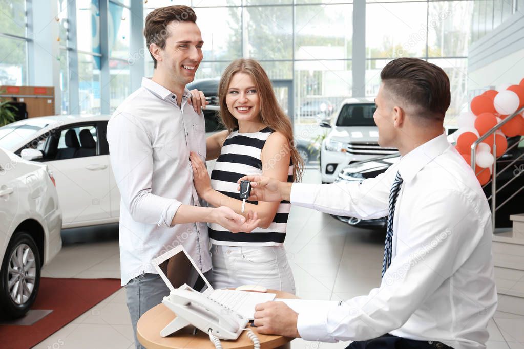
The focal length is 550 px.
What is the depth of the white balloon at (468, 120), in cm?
575.8
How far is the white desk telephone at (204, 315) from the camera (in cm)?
169.6
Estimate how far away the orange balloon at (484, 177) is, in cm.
542.6
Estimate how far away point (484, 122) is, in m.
5.586
